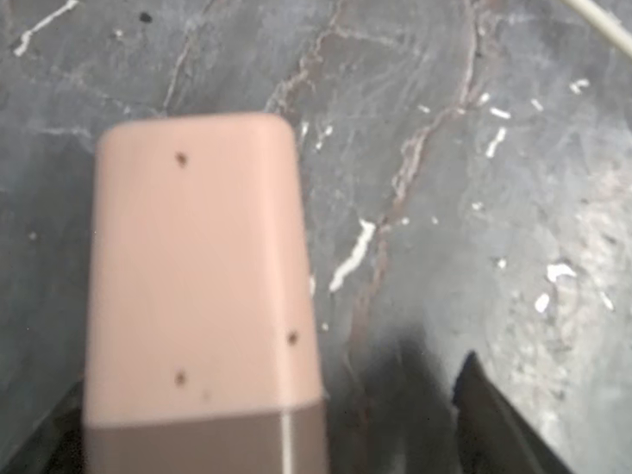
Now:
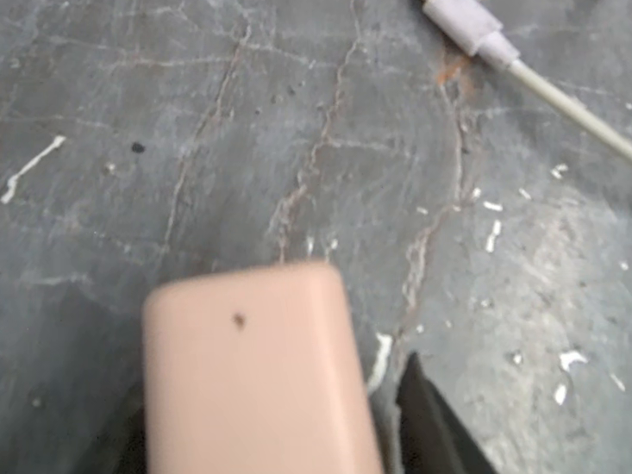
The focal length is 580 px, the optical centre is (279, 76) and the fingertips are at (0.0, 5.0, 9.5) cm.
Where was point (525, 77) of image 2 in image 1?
out of view
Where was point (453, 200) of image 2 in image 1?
[459, 102]
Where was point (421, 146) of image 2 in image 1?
[432, 45]
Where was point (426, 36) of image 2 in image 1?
out of view
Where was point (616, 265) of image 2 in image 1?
[625, 186]
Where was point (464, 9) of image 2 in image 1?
out of view
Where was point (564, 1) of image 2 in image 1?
out of view
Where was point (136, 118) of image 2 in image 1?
out of view
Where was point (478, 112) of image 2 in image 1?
[499, 17]
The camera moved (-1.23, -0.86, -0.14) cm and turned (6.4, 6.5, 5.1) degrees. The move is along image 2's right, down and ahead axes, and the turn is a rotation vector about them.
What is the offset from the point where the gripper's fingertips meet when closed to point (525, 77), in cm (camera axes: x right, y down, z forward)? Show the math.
Same point in image 1: out of view, so can't triangulate
Estimated depth ~ 12.4 cm
Right of the camera = (x - centre x) * depth / focal length = (525 - 279) * 12.4 / 580 = 5.3 cm
Down from the camera = (y - centre y) * depth / focal length = (77 - 76) * 12.4 / 580 = 0.0 cm
From the fingertips = (right, down, depth) - fingertips = (5.3, 0.0, 12.4) - (0.0, 5.0, 9.5) = (5.3, -5.0, 2.9) cm
Between the fingers? no
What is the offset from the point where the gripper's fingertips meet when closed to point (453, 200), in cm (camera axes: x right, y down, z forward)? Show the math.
Same point in image 1: (459, 102)
Lens distortion: small
Without the rotation = (459, 102) rotated by (-6.4, -6.5, -5.1) degrees = (395, 153)
Parallax in x = 395 - 453 = -58 px
Pixels from centre = 395 - 279 = 116 px
Depth = (focal length * move right - pixels from centre * move ahead) / parallax = (580 * (-1.23) - 116 * (-0.14)) / (-58) = (-713.4 - (-16.24)) / (-58) = -697.16 / (-58) = 12.0 cm
Right of the camera ~ 3.6 cm
Down from the camera ~ 2.4 cm
From the fingertips = (right, down, depth) - fingertips = (3.6, 2.4, 12.0) - (0.0, 5.0, 9.5) = (3.6, -2.6, 2.5) cm
Between the fingers? no
